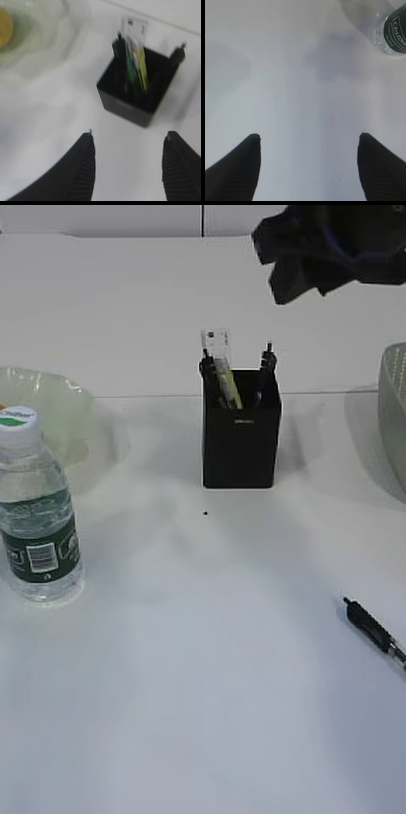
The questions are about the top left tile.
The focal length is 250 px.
### What's the lateral misalignment of the knife at (136, 68) relative to the jaws?
That's 1.5 cm to the right.

### How far back from the lens is the knife at (136, 68)?
Depth: 30.5 cm.

